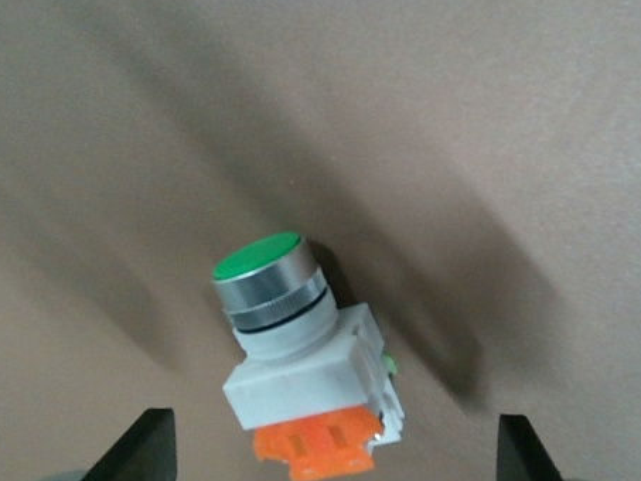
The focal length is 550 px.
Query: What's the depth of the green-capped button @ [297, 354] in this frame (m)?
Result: about 0.140 meters
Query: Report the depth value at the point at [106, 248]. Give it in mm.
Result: about 173 millimeters
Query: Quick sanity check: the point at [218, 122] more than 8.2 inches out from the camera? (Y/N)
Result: N
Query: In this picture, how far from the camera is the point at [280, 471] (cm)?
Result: about 18.9 centimeters
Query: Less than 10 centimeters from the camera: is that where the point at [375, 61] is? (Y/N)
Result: N
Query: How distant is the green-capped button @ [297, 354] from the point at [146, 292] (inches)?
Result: about 2.4 inches
